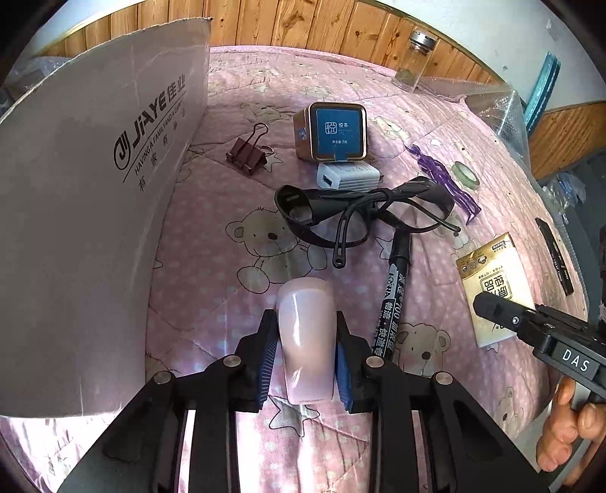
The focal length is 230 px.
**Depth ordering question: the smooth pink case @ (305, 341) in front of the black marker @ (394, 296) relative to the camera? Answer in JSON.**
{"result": true}

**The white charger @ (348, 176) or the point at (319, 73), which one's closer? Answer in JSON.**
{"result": "white charger @ (348, 176)"}

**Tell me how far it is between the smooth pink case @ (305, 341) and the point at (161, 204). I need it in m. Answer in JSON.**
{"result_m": 0.126}

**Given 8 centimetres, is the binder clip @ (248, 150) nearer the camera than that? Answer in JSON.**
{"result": false}

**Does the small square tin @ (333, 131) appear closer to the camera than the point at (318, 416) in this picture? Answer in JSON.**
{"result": false}

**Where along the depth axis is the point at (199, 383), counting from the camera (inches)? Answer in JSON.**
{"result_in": 2.7}

